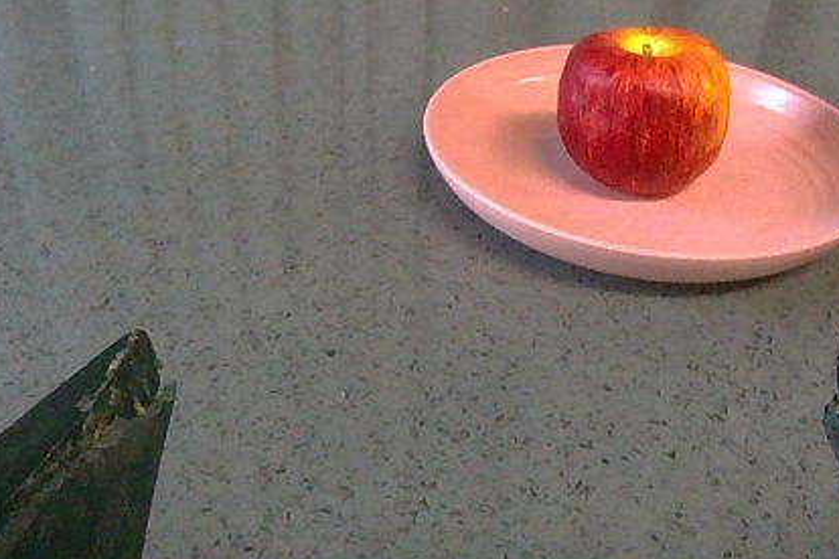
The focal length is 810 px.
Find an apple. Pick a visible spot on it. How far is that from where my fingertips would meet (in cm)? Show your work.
Where the fingertips would meet: at (482, 341), depth ≈ 10.2 cm
Apple: at (643, 100), depth ≈ 31.2 cm
Ahead = object depth − fingertip depth = 31.2 − 10.2 = 21.0 cm
Right of the fingertips ≈ 8.1 cm
Down from the fingertips ≈ -4.9 cm
Total distance = √(ahead² + right² + down²) = √(21.0² + 8.1² + (-4.9)²) = 23.0 cm
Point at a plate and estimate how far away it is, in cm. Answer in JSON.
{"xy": [797, 181], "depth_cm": 35.4}
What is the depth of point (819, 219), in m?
0.324
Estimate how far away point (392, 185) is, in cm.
36.8
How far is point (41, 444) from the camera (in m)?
0.076
